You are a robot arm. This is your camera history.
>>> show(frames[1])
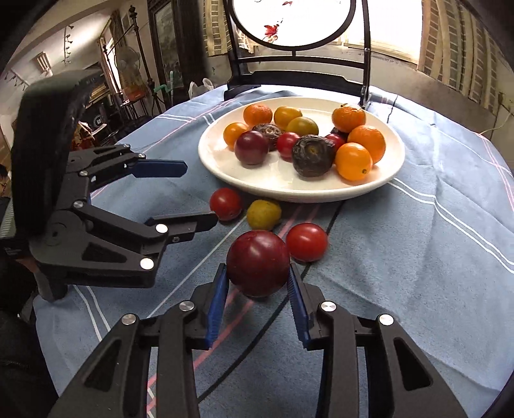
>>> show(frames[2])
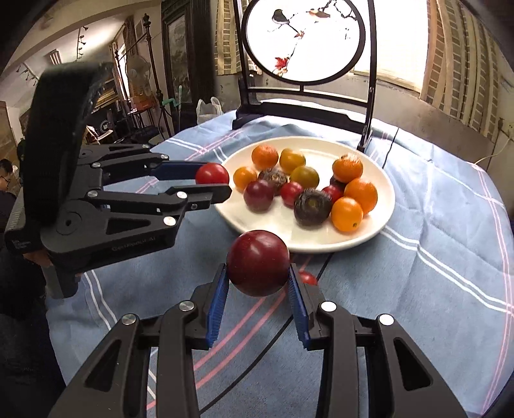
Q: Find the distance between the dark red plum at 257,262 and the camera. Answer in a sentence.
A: The z-distance from the camera to the dark red plum at 257,262 is 104 millimeters.
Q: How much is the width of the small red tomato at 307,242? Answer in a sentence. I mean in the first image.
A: The small red tomato at 307,242 is approximately 30 millimeters in width.
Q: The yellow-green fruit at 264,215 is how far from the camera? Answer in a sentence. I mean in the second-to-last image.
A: The picture puts the yellow-green fruit at 264,215 at a depth of 155 millimeters.
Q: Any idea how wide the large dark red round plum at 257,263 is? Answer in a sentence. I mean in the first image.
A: The real width of the large dark red round plum at 257,263 is roughly 36 millimeters.
